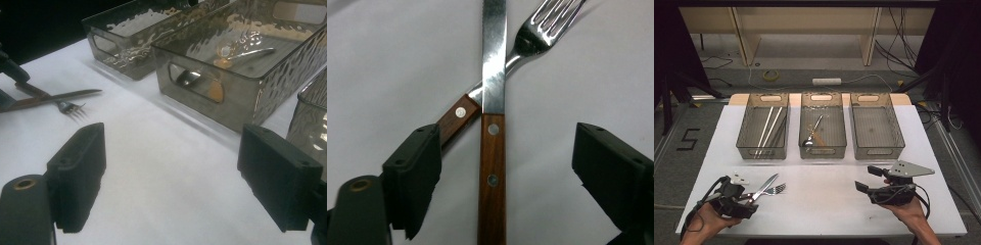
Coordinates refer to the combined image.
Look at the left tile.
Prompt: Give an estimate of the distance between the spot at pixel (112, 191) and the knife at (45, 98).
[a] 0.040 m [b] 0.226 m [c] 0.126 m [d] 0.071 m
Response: b

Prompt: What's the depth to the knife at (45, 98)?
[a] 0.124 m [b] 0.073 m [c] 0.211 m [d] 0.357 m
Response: d

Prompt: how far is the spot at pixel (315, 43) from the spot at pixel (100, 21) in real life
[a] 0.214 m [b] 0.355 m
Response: b

